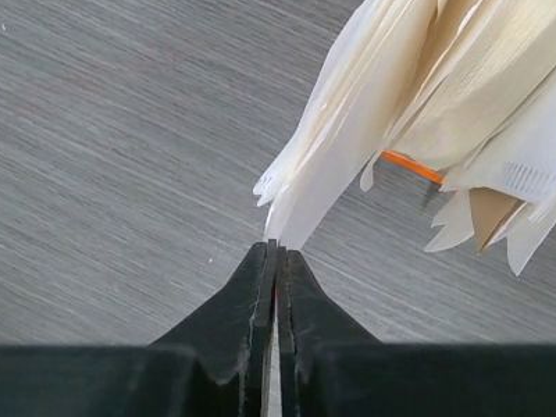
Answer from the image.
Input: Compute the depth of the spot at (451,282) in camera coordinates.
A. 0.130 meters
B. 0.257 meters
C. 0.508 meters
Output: B. 0.257 meters
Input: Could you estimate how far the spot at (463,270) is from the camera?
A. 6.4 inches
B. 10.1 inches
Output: B. 10.1 inches
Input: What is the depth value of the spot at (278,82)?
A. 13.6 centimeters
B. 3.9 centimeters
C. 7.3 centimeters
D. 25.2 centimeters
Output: D. 25.2 centimeters
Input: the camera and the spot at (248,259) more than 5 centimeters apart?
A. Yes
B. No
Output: A. Yes
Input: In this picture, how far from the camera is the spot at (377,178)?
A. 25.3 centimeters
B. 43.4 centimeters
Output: A. 25.3 centimeters
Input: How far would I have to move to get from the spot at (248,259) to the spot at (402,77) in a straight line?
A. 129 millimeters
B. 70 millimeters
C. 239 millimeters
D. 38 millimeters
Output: B. 70 millimeters
